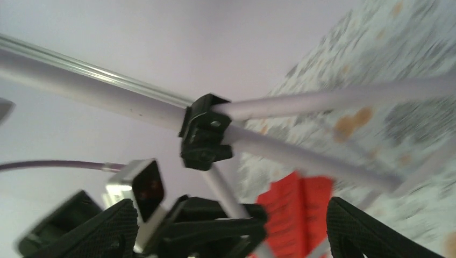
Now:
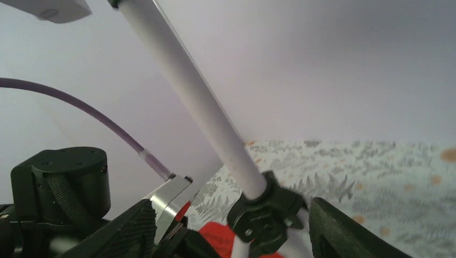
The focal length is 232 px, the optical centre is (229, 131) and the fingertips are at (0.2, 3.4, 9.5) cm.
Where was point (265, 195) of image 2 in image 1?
[186, 118]
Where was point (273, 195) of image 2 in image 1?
[192, 112]
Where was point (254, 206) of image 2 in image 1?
[184, 135]
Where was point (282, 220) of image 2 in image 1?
[210, 125]
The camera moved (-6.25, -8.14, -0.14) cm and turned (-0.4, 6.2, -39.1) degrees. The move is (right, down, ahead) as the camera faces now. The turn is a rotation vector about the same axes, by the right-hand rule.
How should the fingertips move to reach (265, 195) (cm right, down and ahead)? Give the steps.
Match in image 1: (186, 118)
Lens distortion: small
Corrected for the turn = (186, 118) rotated by (0.4, -6.2, 39.1) degrees = (180, 83)
Disparity in y = 83 − 195 = -112 px
Pixels from centre = 83 − 131 = -48 px
Depth = (focal length × move down − pixels from centre × move ahead) / disparity = (232 × (-8.14) − (-48) × (-0.14)) / (-112) = (-1888.48 − 6.72) / (-112) = -1895.2 / (-112) = 16.9 cm
Right of the camera = (x − centre x) × depth / focal length = (265 − 229) × 16.9 / 232 = 2.6 cm
Down from the camera = (y − centre y) × depth / focal length = (195 − 131) × 16.9 / 232 = 4.7 cm
Offset = (right, down, depth) − fingertips = (2.6, 4.7, 16.9) − (0.2, 3.4, 9.5) = (2.4, 1.3, 7.4) cm
Between the fingers? no
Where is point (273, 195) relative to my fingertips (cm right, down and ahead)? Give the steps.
Match in image 1: (192, 112)
Lens distortion: small
Corrected for the turn = (192, 112) rotated by (0.4, -6.2, 39.1) degrees = (189, 82)
Disparity in y = 82 − 195 = -113 px
Pixels from centre = 82 − 131 = -49 px
Depth = (focal length × move down − pixels from centre × move ahead) / disparity = (232 × (-8.14) − (-49) × (-0.14)) / (-113) = (-1888.48 − 6.86) / (-113) = -1895.34 / (-113) = 16.8 cm
Right of the camera = (x − centre x) × depth / focal length = (273 − 229) × 16.8 / 232 = 3.2 cm
Down from the camera = (y − centre y) × depth / focal length = (195 − 131) × 16.8 / 232 = 4.6 cm
Offset = (right, down, depth) − fingertips = (3.2, 4.6, 16.8) − (0.2, 3.4, 9.5) = (3.0, 1.2, 7.3) cm
Between the fingers? no
